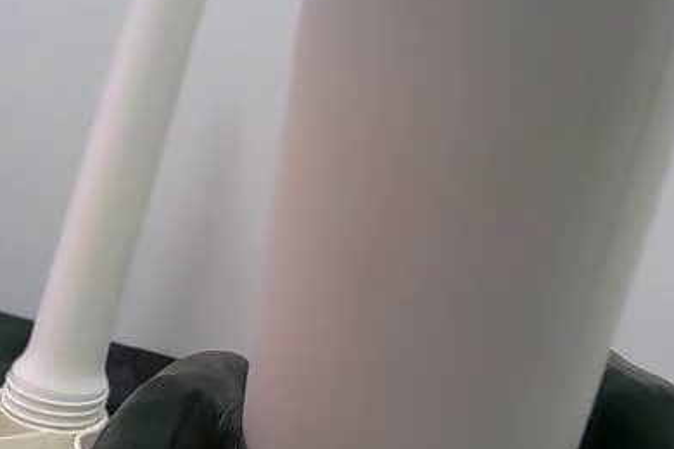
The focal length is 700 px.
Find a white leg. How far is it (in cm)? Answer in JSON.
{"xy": [451, 211], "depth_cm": 5.7}
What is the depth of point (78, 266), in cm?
36.2
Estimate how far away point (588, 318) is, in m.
0.061
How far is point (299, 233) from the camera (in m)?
0.062
